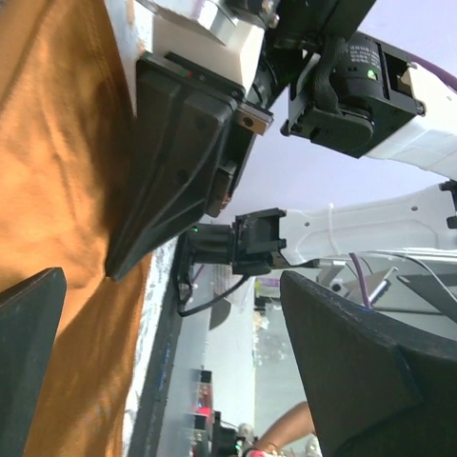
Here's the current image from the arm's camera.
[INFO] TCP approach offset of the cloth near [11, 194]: 1.7 centimeters.
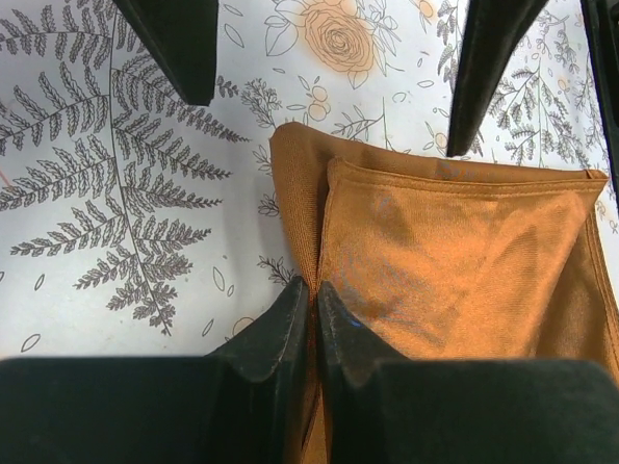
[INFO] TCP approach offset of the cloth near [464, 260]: 4.1 centimeters.
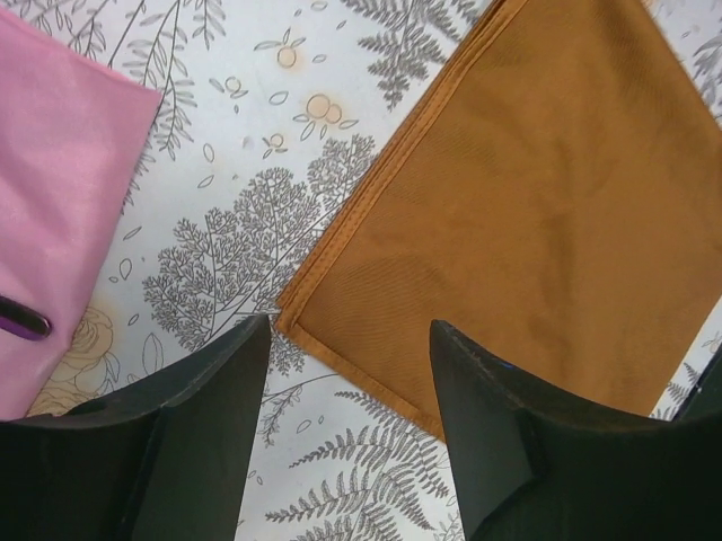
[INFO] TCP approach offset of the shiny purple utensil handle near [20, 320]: 1.3 centimeters.
